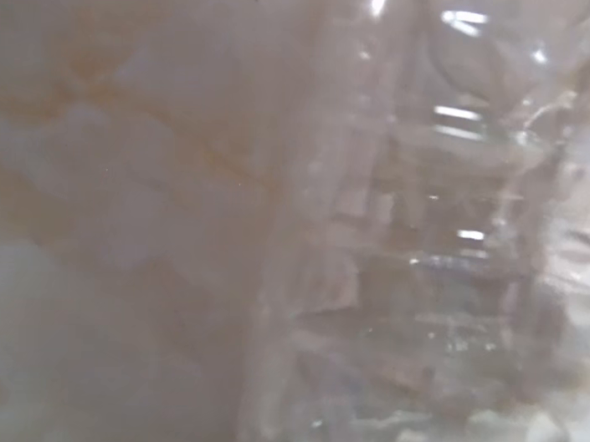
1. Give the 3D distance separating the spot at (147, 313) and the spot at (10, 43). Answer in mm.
43 mm.
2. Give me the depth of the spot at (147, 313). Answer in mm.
104 mm.
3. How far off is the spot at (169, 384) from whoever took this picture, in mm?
108 mm.
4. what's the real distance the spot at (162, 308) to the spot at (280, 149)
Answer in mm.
32 mm.
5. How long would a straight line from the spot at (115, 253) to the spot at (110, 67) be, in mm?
28 mm.
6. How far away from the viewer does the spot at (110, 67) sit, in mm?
91 mm.
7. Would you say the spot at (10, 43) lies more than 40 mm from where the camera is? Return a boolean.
True
